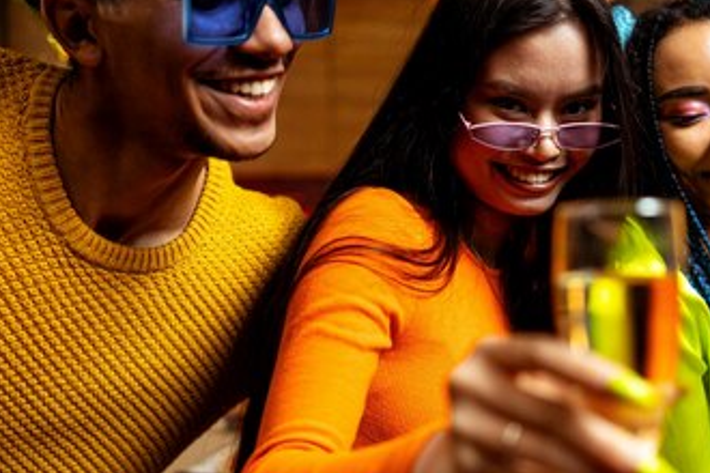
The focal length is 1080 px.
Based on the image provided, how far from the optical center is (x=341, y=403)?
875 mm

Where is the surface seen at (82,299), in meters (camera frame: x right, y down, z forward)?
(-0.28, 0.07, 1.14)

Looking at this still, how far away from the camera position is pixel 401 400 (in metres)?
1.06

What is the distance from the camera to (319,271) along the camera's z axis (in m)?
1.02

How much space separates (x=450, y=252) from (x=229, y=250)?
0.87ft

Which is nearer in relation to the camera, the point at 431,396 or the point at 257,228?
the point at 431,396

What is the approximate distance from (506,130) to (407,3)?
3.76 m

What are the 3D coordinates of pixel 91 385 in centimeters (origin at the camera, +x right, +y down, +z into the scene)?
(-28, 16, 115)

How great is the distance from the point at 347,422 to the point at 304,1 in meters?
0.40

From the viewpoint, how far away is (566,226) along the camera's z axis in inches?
23.8

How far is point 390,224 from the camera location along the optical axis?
109 cm

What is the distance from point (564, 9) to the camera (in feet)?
3.78

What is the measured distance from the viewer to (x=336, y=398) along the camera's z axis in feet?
2.87

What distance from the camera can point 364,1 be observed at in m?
4.65

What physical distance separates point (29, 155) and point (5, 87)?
0.10 m

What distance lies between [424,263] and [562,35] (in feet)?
0.97

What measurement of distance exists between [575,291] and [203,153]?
50cm

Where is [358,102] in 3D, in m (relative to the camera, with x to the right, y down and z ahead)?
(0.02, -0.60, 4.77)

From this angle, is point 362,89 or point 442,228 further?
point 362,89

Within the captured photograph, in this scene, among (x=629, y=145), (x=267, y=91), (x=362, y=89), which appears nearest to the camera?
(x=267, y=91)

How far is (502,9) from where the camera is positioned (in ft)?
3.75

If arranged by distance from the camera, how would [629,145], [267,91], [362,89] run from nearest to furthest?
[267,91] < [629,145] < [362,89]
